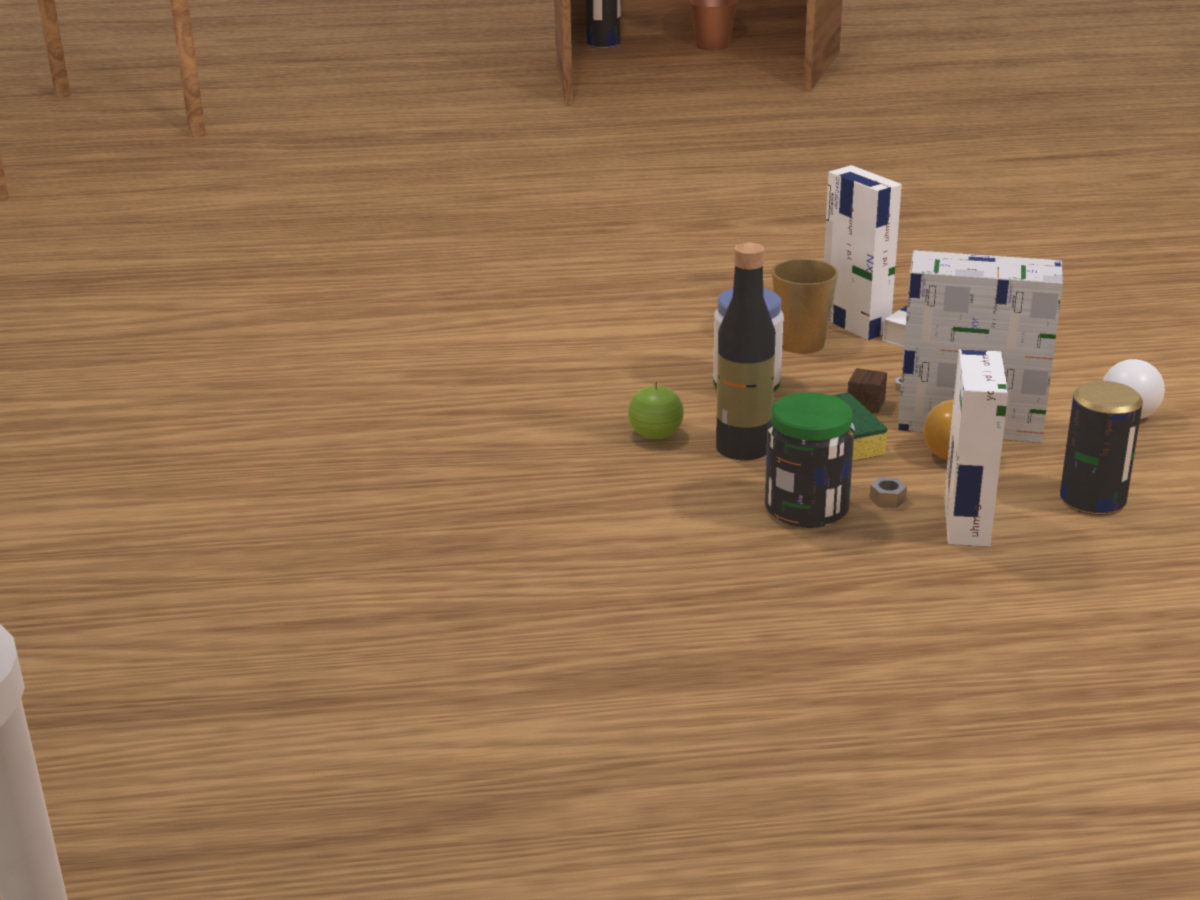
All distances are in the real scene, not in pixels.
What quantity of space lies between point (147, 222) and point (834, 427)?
1.253 metres

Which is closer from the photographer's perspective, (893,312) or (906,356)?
(906,356)

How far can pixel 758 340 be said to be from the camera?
5.583ft

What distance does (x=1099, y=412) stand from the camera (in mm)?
1601

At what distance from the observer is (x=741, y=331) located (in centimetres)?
170.0

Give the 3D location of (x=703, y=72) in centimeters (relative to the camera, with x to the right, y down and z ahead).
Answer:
(19.1, -69.7, 305.2)

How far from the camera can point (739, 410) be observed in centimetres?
173.9

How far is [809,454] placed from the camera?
1.599 m

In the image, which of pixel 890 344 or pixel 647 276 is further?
pixel 647 276

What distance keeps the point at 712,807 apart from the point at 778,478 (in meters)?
0.434

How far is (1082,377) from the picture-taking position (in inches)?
75.90

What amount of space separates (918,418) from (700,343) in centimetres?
32.8

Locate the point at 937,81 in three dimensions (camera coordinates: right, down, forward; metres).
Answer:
(0.608, -0.664, 2.978)

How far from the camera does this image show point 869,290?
1995 mm

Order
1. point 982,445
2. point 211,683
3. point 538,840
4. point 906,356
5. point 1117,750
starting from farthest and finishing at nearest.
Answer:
point 906,356 > point 982,445 > point 211,683 > point 1117,750 > point 538,840

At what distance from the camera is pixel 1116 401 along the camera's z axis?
1609mm

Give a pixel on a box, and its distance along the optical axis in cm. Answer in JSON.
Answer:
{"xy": [975, 447], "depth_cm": 155.9}

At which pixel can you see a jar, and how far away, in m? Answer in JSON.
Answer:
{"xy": [809, 459], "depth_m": 1.601}

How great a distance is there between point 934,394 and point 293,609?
28.60 inches
